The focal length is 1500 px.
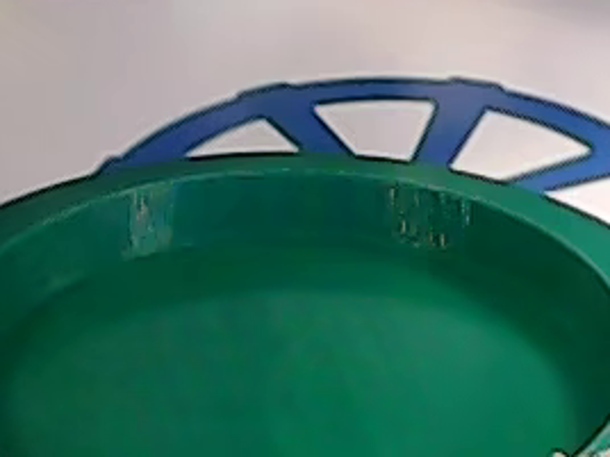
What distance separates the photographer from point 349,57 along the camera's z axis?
293 mm

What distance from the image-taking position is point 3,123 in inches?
10.75

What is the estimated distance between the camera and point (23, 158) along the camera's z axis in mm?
261

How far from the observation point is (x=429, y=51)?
295 millimetres

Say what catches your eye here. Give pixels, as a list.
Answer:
- burner ring (451, 137)
- lid (267, 389)

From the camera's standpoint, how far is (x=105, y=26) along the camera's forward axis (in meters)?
0.310
